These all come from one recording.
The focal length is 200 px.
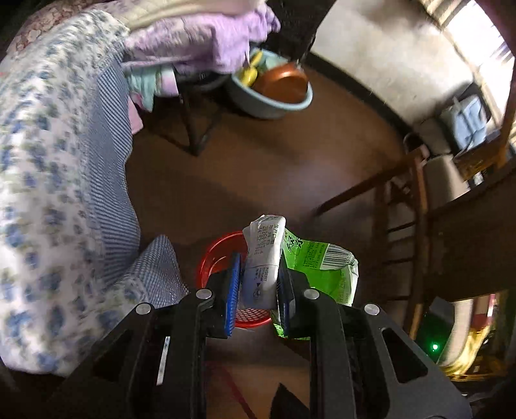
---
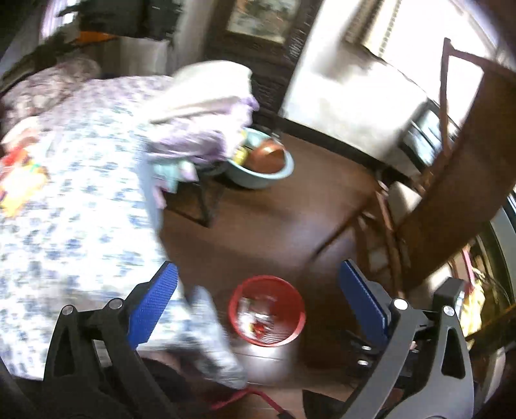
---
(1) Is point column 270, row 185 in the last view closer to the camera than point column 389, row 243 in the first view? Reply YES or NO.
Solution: NO
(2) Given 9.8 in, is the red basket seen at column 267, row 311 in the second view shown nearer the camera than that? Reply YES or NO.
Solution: NO
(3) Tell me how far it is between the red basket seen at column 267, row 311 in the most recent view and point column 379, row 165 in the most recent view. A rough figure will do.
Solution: 64 in
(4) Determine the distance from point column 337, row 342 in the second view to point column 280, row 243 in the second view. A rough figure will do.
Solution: 20 in
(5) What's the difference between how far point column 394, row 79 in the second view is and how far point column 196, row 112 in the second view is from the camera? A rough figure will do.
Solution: 19 in
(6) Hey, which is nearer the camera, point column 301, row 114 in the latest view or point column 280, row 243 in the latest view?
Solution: point column 280, row 243 in the latest view
